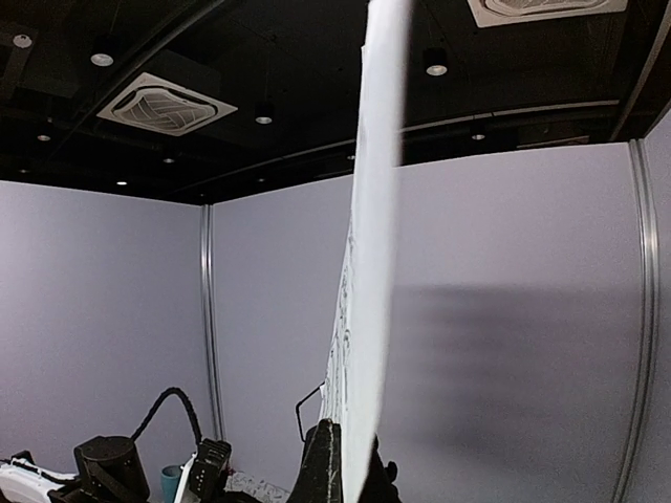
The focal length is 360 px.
Query: Please report the distance between the lens and the point at (315, 471). A rough figure will do.
Result: around 66 mm
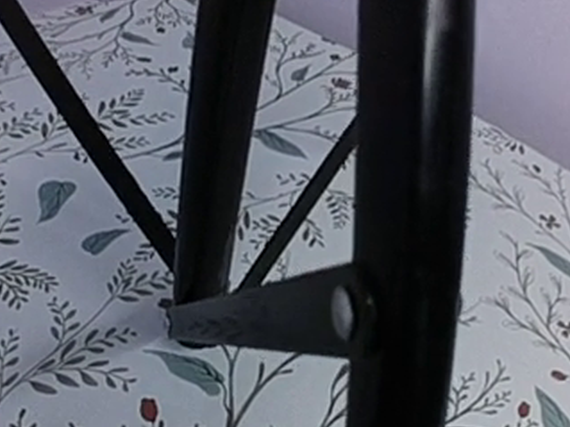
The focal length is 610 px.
Query: Please report the distance between the lens and the point at (377, 270). A rough figure will do.
Result: around 66 mm
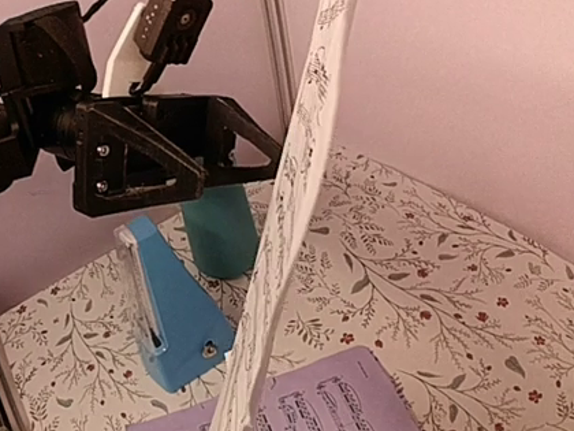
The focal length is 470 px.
Query: Please report the distance between the lens and the point at (351, 267). A rough figure will do.
Result: around 642 mm
